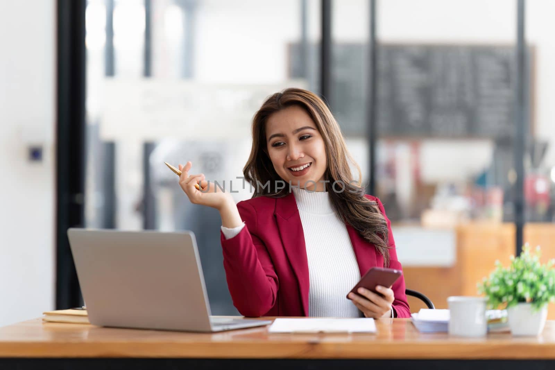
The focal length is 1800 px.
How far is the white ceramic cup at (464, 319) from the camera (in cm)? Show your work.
Edge pixels: (467, 296), (467, 337)
True span ≈ 9.4 cm
Span in pixels = 337 - 296 = 41 px
Distance from the camera = focal length × true span / span in pixels = 1800 × 9.4 / 41 = 412.7 cm
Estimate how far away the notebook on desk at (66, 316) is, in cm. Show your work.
Edge pixels: (43, 316), (88, 316)
True span ≈ 11.0 cm
Span in pixels = 88 - 43 = 45 px
Distance from the camera = focal length × true span / span in pixels = 1800 × 11.0 / 45 = 440.0 cm
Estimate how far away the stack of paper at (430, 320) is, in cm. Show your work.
Edge pixels: (411, 320), (449, 320)
True span ≈ 9.0 cm
Span in pixels = 449 - 411 = 38 px
Distance from the camera = focal length × true span / span in pixels = 1800 × 9.0 / 38 = 426.3 cm
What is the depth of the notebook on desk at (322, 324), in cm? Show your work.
Edge pixels: (268, 326), (376, 326)
True span ≈ 25.3 cm
Span in pixels = 376 - 268 = 108 px
Distance from the camera = focal length × true span / span in pixels = 1800 × 25.3 / 108 = 421.7 cm
